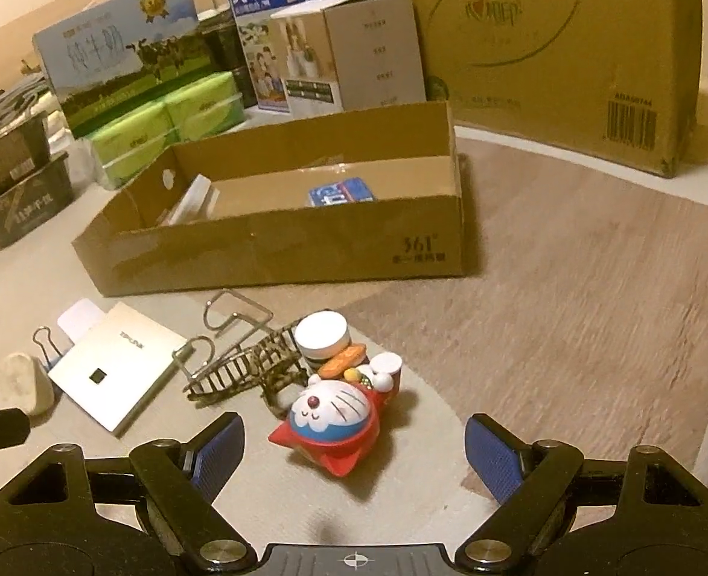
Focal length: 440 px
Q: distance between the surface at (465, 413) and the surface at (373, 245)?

The surface at (373, 245) lies at a distance from the surface at (465, 413) of about 132 millimetres.

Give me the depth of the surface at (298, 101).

Relative to the camera, the surface at (298, 101) sits at a depth of 554 millimetres.

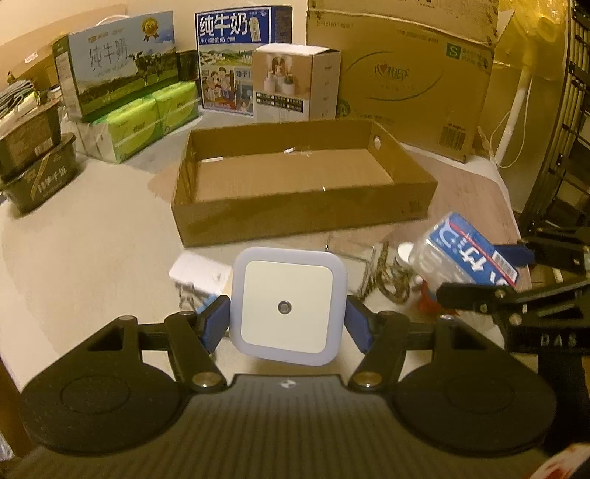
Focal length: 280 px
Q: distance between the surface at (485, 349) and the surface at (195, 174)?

The surface at (195, 174) lies at a distance from the surface at (485, 349) of about 438 millimetres.

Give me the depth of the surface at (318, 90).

Relative to the camera, the surface at (318, 90) sits at a depth of 461 millimetres.

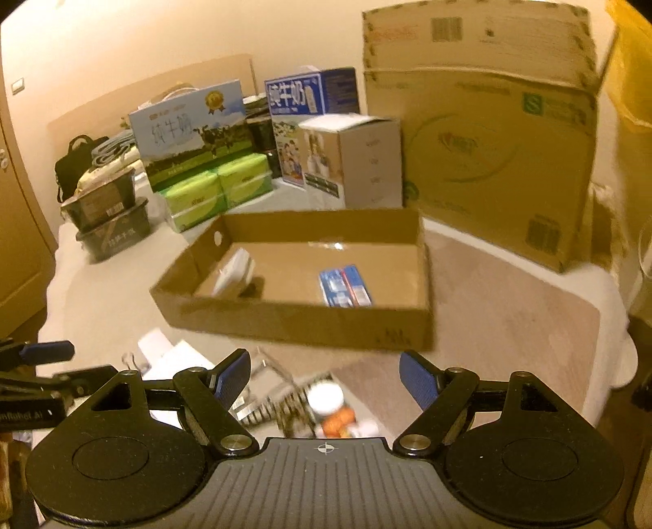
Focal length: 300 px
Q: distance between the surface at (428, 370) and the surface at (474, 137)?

The surface at (474, 137) lies at a distance from the surface at (428, 370) of about 408 millimetres.

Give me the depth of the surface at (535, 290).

Relative to the camera, the surface at (535, 290) sits at a depth of 348 millimetres.

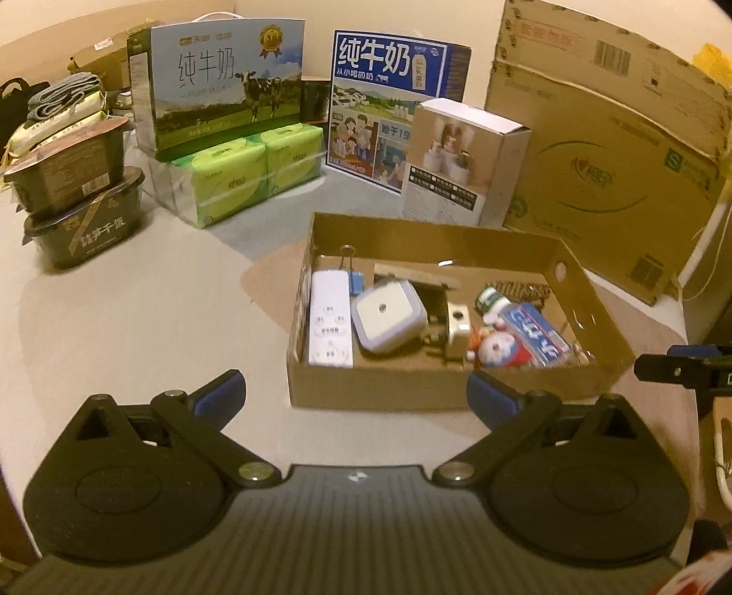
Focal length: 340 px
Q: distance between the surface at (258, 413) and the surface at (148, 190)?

The surface at (148, 190) lies at a distance from the surface at (258, 413) of about 476 millimetres.

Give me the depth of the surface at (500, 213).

Relative to the camera, the surface at (500, 213) sits at a depth of 488 millimetres.

